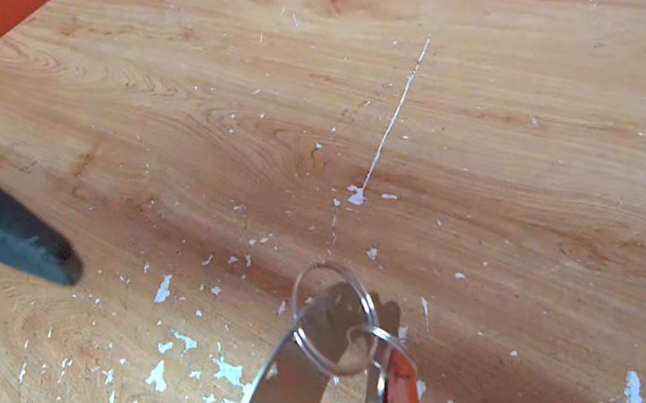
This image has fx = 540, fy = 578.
(1) Determine whether point (304,229) is located at a distance greater than 20 inches from the camera.
Solution: No.
(2) what depth is point (490,222) at
In inches, please. Just the number.
Solution: 13.3
(3) So how far away from us is point (466,220) in this picture, in inches? Just the number.
Solution: 13.4
(4) Measure point (179,359) to point (580,269), straight line. In inches, please. Just the number.
Solution: 8.9
(5) Estimate depth: point (429,149). In inches, please. Just the number.
Solution: 15.1
(6) Work out how far point (580,269) is from the camera's viewpoint. In inches, please. Just the number.
Solution: 12.2
(7) Find the depth of point (179,359). In inches, please. Just the number.
Solution: 12.4
